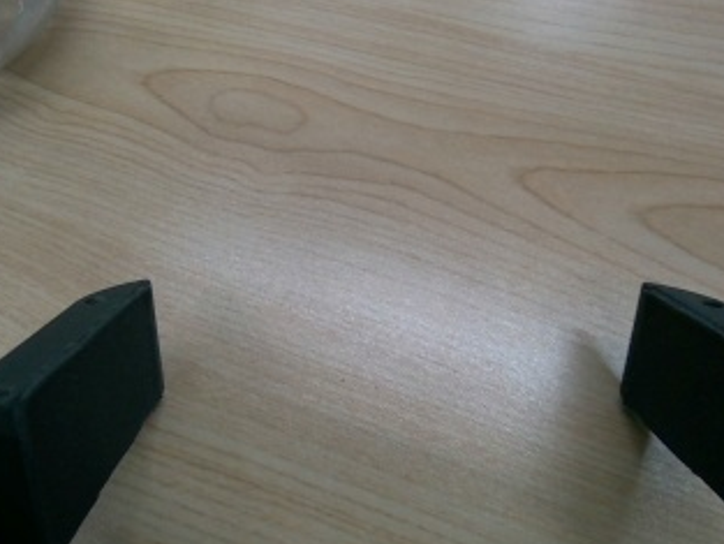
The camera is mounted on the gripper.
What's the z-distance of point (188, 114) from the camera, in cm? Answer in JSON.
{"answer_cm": 12.5}

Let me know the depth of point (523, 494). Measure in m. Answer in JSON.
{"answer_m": 0.090}

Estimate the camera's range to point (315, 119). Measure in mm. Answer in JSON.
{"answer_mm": 125}

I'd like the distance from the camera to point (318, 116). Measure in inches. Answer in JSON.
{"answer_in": 4.9}

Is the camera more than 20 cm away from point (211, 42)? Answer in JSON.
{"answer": false}

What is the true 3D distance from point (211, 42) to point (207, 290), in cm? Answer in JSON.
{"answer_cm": 7.4}

